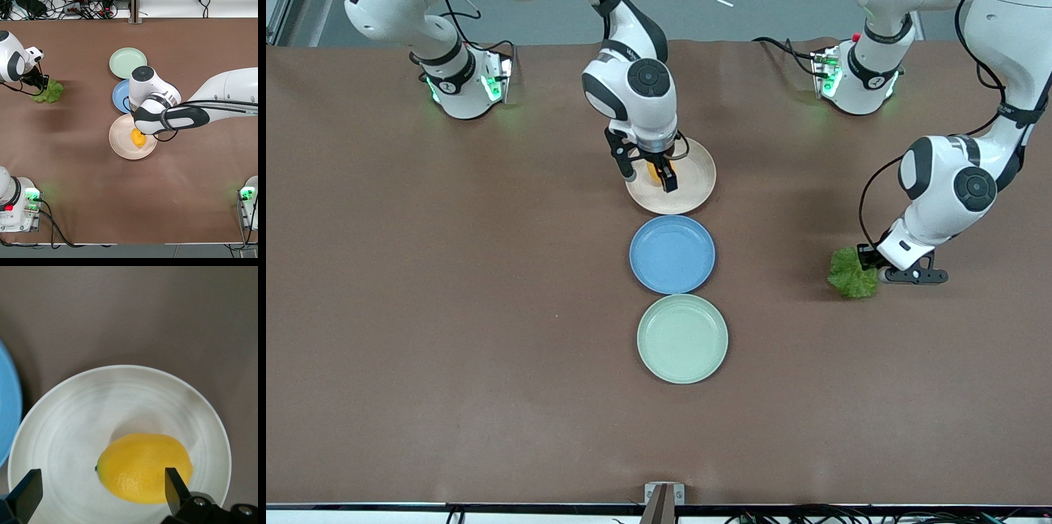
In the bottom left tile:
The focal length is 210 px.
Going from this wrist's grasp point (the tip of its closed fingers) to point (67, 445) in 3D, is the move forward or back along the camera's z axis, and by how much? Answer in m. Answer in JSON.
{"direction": "forward", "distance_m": 0.053}

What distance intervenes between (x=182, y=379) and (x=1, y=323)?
192 mm

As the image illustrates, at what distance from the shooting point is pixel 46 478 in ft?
0.71

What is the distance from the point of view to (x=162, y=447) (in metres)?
0.17

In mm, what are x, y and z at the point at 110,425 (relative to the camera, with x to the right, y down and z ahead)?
(-19, 32, 217)

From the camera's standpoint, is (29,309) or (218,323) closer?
(29,309)

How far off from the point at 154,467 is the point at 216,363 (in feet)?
0.43

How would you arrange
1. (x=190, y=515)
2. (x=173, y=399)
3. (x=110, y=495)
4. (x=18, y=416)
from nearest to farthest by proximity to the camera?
(x=190, y=515) → (x=18, y=416) → (x=173, y=399) → (x=110, y=495)

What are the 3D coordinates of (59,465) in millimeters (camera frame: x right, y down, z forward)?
(-75, 76, 219)

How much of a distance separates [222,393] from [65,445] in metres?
0.18

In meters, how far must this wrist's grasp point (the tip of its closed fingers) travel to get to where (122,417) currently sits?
0.07

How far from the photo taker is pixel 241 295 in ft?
0.71

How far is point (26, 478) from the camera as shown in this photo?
0.422ft

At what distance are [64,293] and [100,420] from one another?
0.13 metres

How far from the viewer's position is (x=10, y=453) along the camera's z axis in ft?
0.60

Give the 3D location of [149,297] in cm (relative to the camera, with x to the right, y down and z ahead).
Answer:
(2.0, -9.7, 20.8)

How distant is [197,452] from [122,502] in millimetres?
101

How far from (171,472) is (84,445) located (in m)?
0.11

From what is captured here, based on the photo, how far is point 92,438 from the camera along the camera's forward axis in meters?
0.22

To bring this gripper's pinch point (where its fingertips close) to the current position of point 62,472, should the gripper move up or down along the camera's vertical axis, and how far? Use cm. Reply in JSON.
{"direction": "down", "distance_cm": 2.4}

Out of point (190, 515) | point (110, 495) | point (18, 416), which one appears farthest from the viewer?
point (110, 495)

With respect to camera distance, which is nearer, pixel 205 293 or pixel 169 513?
pixel 205 293

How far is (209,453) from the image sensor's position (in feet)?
0.74

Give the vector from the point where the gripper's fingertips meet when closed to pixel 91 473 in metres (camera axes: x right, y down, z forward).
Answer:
(-0.021, 0.025, 0.063)

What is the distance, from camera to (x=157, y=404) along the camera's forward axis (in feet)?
0.71

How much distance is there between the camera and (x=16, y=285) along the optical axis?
0.19m
